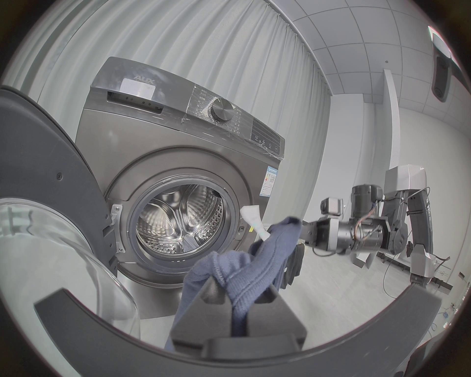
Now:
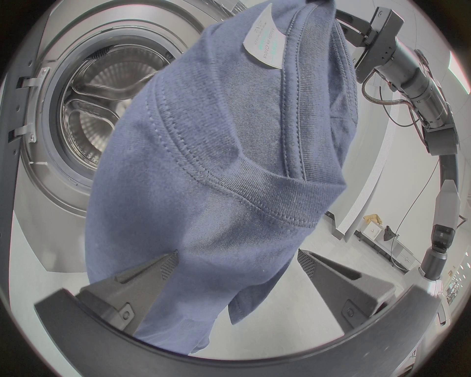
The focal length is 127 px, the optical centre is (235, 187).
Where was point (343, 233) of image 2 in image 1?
[363, 260]
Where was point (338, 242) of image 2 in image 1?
[360, 270]
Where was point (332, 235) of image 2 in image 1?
[354, 264]
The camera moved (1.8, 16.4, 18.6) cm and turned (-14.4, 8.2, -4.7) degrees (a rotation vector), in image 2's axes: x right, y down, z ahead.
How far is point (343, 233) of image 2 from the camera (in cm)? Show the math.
Same point in image 1: (363, 260)
Lens distortion: too large to triangulate
Depth ≈ 125.0 cm
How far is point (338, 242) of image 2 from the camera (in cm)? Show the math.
Same point in image 1: (360, 270)
Lens distortion: too large to triangulate
Depth ≈ 121.5 cm
